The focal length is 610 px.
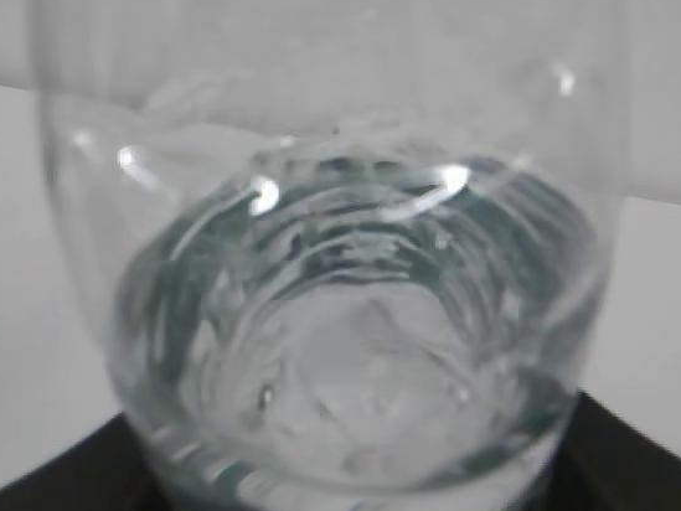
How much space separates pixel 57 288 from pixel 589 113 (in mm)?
378

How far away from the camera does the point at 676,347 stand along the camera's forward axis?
1.066 ft

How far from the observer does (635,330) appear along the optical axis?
1.107ft

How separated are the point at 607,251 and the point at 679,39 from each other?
150 mm

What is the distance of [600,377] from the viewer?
311mm

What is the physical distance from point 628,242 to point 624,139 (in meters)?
0.087

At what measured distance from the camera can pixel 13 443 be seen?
29.8cm

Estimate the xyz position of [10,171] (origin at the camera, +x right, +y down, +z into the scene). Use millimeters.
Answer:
(-279, -72, 527)

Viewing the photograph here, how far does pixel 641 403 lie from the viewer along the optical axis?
11.67 inches

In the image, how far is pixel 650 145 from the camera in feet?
1.451

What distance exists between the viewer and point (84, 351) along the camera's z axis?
13.65 inches

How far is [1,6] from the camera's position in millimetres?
636

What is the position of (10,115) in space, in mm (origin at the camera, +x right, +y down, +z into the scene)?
(-336, -143, 631)

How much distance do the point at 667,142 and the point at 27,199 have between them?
1.602 feet

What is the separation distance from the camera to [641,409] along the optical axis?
0.294 metres

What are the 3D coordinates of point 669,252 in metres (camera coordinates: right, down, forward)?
(0.215, -0.002, 0.395)
